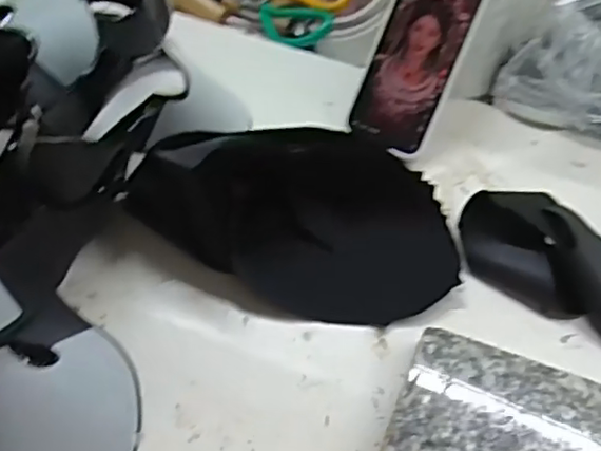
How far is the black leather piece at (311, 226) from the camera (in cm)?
51.7
